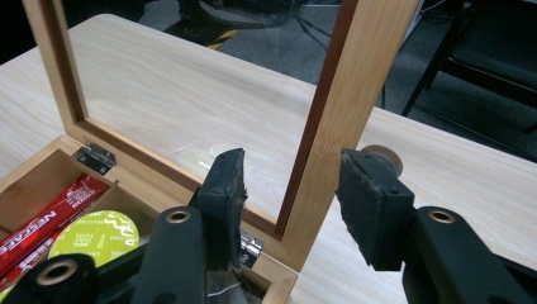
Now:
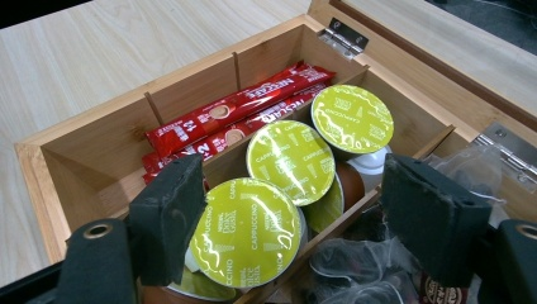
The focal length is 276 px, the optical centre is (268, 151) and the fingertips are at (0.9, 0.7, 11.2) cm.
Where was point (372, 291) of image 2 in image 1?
out of view
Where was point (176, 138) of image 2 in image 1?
out of view
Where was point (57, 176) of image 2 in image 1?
out of view
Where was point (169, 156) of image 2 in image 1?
out of view
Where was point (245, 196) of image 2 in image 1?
out of view
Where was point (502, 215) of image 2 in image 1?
[240, 297]
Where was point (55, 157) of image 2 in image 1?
out of view
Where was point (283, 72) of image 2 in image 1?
[61, 195]
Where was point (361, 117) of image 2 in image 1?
[102, 247]
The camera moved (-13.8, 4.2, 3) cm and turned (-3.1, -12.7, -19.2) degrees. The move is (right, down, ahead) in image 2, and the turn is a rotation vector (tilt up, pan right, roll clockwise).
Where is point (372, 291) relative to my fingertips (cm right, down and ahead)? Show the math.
In image 1: out of view, so can't triangulate
Estimated depth ≈ 12.6 cm
Right of the camera = (x - centre x) · depth / focal length = (372 - 268) · 12.6 / 276 = 4.7 cm
Down from the camera = (y - centre y) · depth / focal length = (291 - 151) · 12.6 / 276 = 6.4 cm
From the fingertips = (right, down, depth) - fingertips = (4.7, 6.4, 12.6) - (0.9, 0.7, 11.2) = (3.8, 5.7, 1.4) cm
Between the fingers? no
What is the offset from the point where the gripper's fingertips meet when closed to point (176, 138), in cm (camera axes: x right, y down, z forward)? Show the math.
In image 1: out of view, so can't triangulate
Estimated depth ≈ 18.1 cm
Right of the camera = (x - centre x) · depth / focal length = (176 - 268) · 18.1 / 276 = -6.0 cm
Down from the camera = (y - centre y) · depth / focal length = (138 - 151) · 18.1 / 276 = -0.9 cm
From the fingertips = (right, down, depth) - fingertips = (-6.0, -0.9, 18.1) - (0.9, 0.7, 11.2) = (-6.9, -1.6, 6.9) cm
Between the fingers? no
